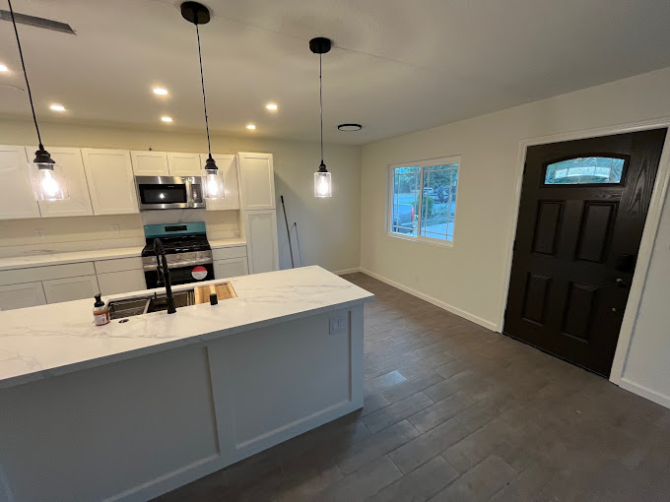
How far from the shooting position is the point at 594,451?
170cm

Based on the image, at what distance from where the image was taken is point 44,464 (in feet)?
4.15

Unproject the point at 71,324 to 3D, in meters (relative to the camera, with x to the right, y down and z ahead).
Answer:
(-1.44, 0.40, 1.48)

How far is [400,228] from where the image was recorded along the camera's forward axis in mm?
4559

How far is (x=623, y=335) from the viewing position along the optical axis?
2.22m

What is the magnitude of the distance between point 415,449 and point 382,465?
246 millimetres

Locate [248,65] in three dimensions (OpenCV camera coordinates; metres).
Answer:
(-0.58, -1.25, 1.82)

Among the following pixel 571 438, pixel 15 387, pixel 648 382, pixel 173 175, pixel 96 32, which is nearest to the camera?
pixel 15 387

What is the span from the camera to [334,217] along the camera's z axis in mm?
5066

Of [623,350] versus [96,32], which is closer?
[96,32]

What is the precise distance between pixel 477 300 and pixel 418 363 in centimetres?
129

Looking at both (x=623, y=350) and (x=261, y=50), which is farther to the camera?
(x=623, y=350)

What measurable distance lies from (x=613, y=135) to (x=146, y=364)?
3584mm

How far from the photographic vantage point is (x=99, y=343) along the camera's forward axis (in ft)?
4.24

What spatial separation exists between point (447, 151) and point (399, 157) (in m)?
0.90

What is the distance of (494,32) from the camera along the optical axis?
145cm

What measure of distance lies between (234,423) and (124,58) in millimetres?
2352

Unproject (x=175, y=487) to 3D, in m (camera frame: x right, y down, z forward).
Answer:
(-0.89, 1.33, 1.52)

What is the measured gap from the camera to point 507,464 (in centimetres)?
163

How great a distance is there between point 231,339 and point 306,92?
203 cm

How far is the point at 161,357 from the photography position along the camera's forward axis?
140cm

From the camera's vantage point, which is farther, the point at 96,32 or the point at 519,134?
the point at 519,134

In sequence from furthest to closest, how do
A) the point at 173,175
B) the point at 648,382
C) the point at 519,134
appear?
the point at 173,175, the point at 519,134, the point at 648,382
